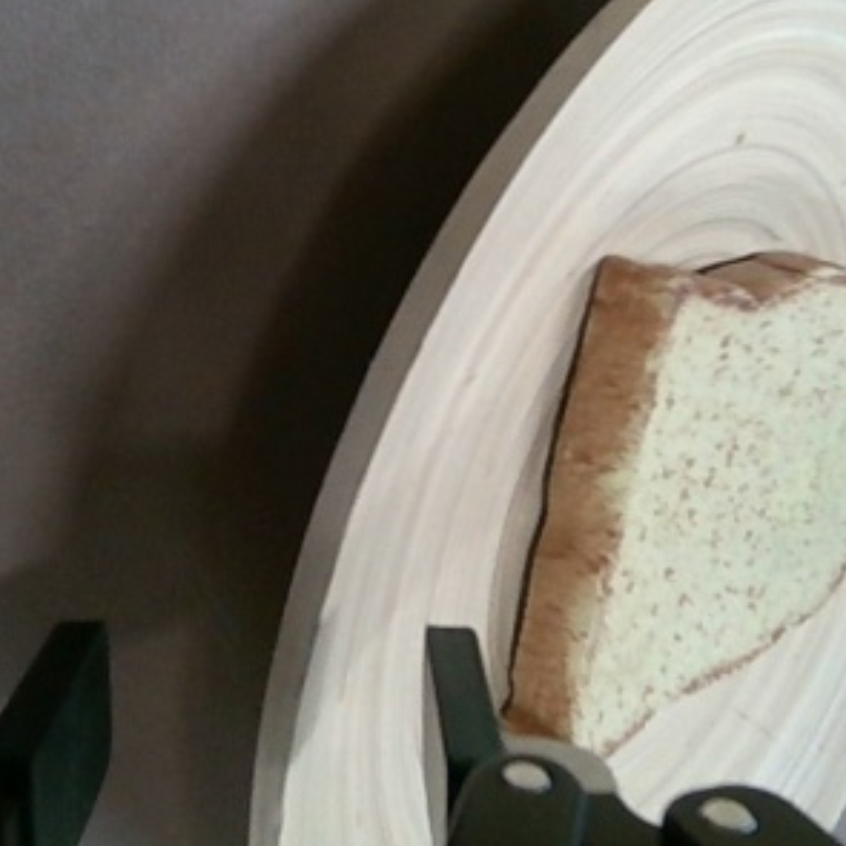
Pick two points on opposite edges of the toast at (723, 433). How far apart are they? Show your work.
Real size ~ 11.4 cm
Opposite edges: (653, 717), (769, 252)
Size in the image = sqrt((769 - 653)**2 + (717 - 252)**2) = 479 px
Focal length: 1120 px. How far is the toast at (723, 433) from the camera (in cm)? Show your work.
Depth = focal length * real size / size in the image = 1120 * 11.4 / 479 = 26.7 cm
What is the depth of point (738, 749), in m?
0.332
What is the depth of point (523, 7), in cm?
21.8
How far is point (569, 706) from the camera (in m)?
0.238
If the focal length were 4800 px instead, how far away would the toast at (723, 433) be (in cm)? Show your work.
Depth = focal length * real size / size in the image = 4800 * 11.4 / 479 = 114.2 cm
